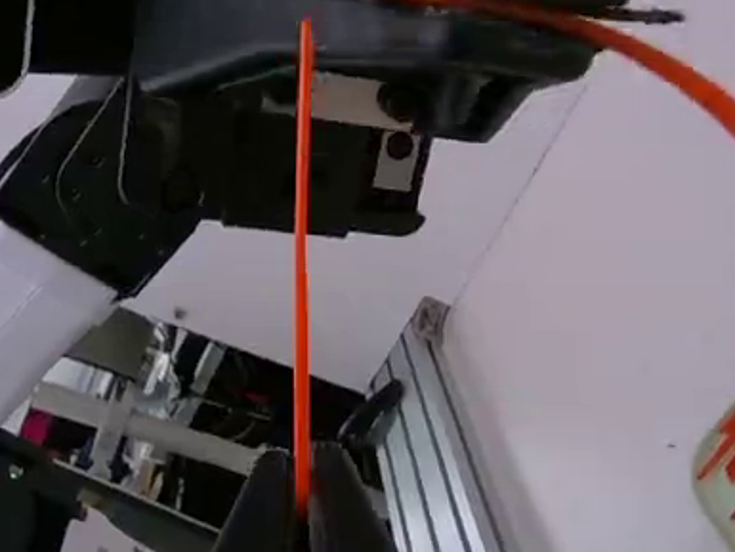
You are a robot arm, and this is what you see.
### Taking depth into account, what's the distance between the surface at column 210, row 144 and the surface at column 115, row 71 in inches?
1.2

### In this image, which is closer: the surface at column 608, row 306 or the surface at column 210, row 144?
surface at column 210, row 144

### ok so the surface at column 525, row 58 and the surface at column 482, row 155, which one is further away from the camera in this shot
surface at column 482, row 155

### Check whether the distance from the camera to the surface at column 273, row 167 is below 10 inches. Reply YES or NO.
YES

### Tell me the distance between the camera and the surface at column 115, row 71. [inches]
5.9

